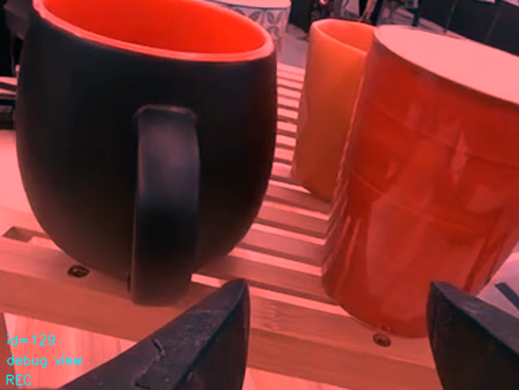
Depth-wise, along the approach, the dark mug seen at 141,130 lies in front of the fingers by 49 mm.
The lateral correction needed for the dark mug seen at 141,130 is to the left.
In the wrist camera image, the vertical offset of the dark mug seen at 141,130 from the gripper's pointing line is 31 mm up.
